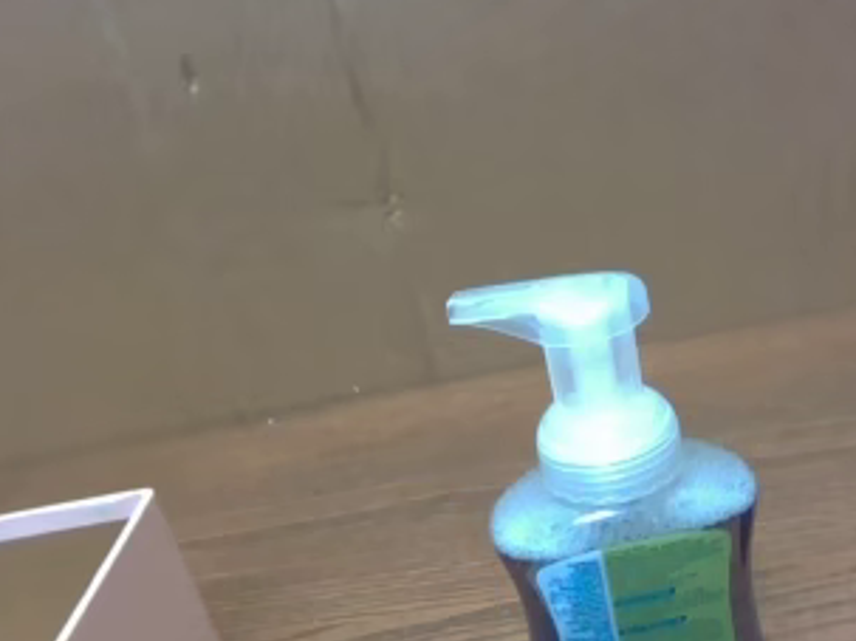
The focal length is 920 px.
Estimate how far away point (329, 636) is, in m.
0.422
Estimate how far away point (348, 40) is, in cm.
53.5
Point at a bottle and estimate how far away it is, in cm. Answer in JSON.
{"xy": [625, 518], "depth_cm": 26.9}
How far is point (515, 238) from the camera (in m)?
0.580
